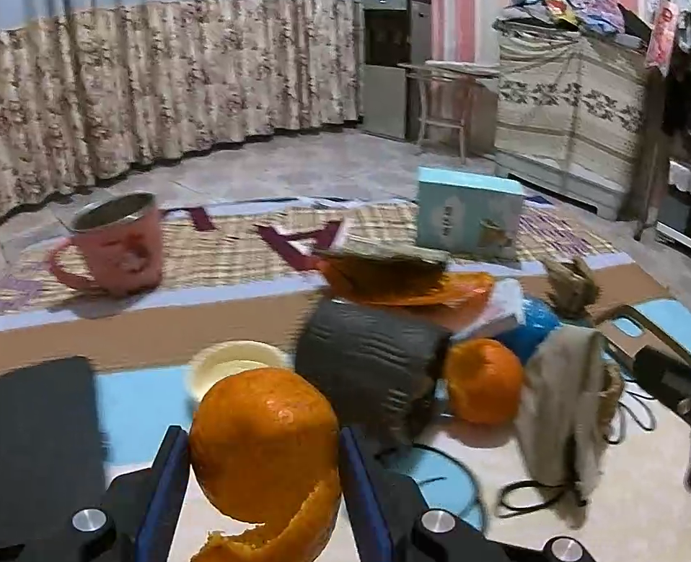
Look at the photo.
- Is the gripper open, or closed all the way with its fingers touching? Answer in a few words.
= Open, with fingers apart
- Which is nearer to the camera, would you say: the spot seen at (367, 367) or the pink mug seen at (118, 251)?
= spot seen at (367, 367)
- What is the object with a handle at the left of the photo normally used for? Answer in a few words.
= Holding drinks
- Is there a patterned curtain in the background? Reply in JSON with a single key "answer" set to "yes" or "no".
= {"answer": "yes"}
